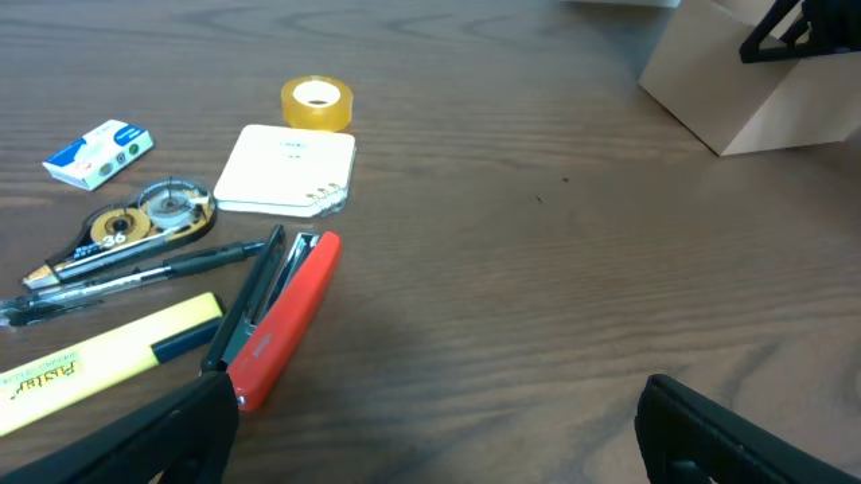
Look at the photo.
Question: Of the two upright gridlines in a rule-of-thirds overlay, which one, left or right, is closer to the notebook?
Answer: left

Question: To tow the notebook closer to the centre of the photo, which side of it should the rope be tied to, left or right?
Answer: right

